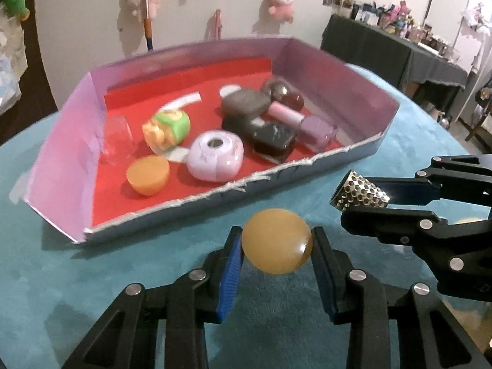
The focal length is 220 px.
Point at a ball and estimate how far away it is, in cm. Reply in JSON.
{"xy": [276, 238], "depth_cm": 11.1}
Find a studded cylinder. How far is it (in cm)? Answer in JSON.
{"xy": [355, 190], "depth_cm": 12.3}
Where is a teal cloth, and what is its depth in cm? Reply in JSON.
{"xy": [278, 355], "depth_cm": 10.0}
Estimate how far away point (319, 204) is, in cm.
17.9
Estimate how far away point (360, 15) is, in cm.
112.4
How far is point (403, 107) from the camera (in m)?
0.337
